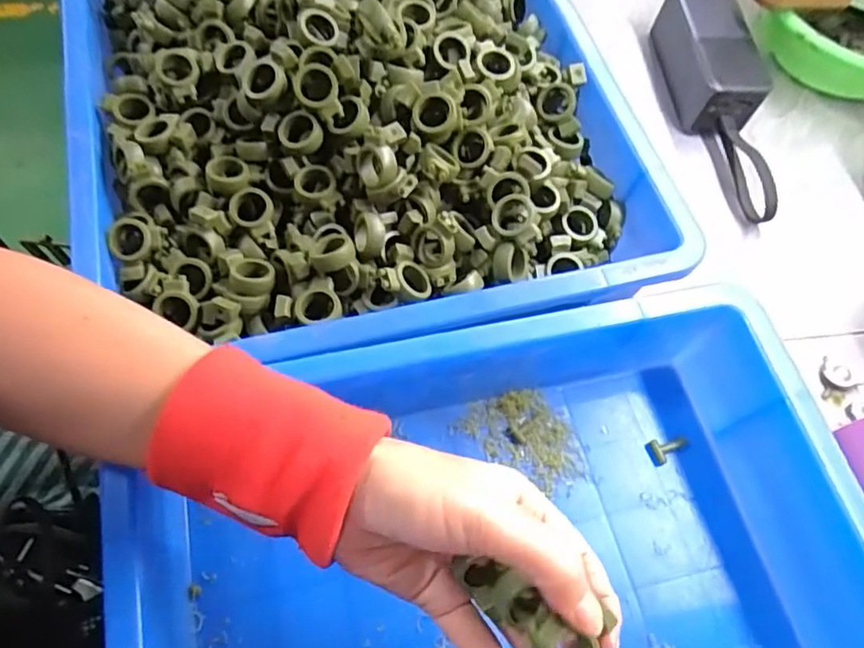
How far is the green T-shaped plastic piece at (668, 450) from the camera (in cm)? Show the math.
Edge pixels: (649, 458), (685, 438)
True size ≈ 2.6 cm
Size in pixels = sqrt((685 - 649)^2 + (458 - 438)^2) = 41 px
Focal length ≈ 590 px
Distance = focal length * true size / size in pixels = 590 * 2.6 / 41 = 37.4 cm
